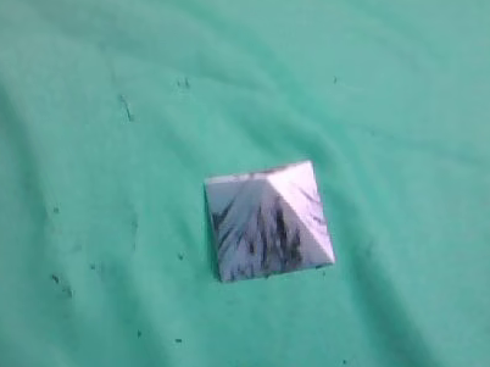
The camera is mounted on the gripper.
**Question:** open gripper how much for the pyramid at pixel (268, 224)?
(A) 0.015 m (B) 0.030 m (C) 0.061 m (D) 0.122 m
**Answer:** C

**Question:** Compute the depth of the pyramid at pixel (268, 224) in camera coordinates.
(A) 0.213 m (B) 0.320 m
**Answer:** B

